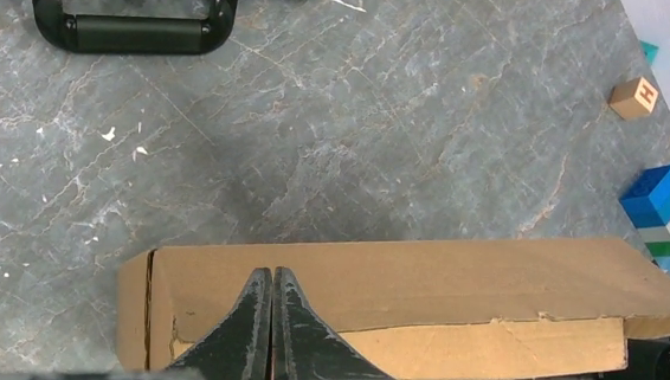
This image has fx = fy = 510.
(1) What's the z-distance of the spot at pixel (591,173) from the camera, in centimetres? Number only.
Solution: 57.9
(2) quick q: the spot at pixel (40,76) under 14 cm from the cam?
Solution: No.
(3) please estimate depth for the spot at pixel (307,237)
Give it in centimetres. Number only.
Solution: 41.5
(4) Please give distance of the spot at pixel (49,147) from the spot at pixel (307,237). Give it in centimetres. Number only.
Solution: 20.4
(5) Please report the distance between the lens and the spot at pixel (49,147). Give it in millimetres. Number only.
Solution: 337
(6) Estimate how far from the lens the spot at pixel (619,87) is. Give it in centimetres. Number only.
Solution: 61.3
